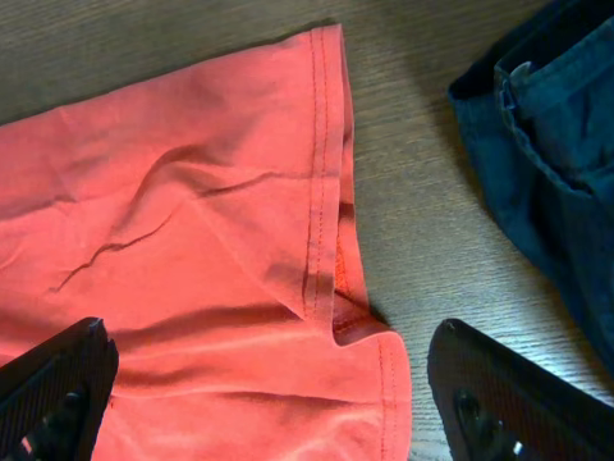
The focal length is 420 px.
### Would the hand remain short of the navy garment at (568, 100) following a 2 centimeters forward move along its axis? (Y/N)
Y

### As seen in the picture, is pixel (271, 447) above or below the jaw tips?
below

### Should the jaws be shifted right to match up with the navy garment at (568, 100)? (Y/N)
Y

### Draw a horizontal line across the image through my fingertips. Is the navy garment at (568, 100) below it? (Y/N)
N

